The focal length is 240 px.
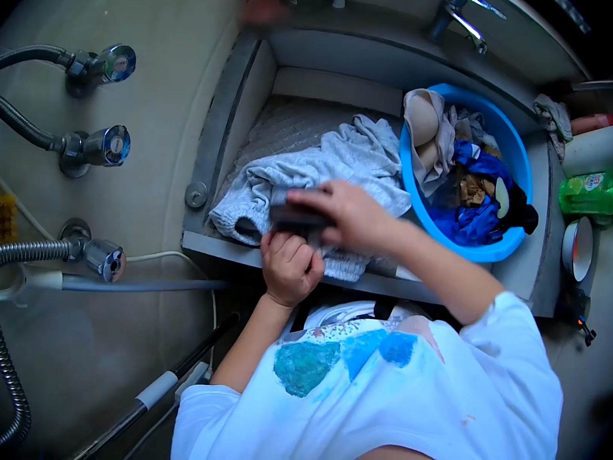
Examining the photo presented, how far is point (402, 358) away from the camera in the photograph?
0.189 m

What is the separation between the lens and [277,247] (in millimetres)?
322

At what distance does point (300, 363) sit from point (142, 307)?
262 mm

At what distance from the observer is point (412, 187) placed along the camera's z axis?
392 mm

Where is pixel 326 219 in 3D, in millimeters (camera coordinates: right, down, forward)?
(27, -13, 317)

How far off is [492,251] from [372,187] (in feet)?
1.052

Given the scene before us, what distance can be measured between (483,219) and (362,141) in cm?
30.9

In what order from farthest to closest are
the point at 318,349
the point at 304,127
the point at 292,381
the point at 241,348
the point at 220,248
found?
the point at 304,127 → the point at 220,248 → the point at 241,348 → the point at 318,349 → the point at 292,381

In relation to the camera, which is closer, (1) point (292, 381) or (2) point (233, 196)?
(1) point (292, 381)

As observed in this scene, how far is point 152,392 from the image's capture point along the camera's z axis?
0.230 m

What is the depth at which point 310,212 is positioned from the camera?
0.319 metres

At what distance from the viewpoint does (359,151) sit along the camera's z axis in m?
0.436

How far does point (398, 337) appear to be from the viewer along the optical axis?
227 millimetres

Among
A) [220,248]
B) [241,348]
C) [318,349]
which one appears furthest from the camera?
[220,248]

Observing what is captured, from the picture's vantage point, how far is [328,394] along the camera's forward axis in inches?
7.27

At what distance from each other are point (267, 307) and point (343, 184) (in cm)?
21.5

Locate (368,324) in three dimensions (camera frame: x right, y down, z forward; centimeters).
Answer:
(8.3, 12.4, 28.9)

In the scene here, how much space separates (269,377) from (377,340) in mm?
135

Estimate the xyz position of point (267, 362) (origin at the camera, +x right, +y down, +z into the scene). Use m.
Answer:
(-0.042, 0.149, 0.232)

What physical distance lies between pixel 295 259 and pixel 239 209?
113mm

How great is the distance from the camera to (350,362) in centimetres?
22.1

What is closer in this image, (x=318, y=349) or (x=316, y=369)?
(x=316, y=369)

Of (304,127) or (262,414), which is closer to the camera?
(262,414)
